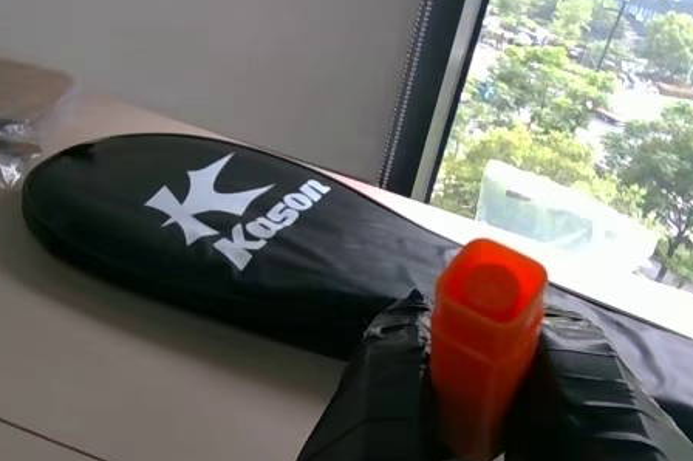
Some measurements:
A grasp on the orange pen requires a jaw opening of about 1.2 centimeters.
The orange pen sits 6.8 centimeters from the camera.
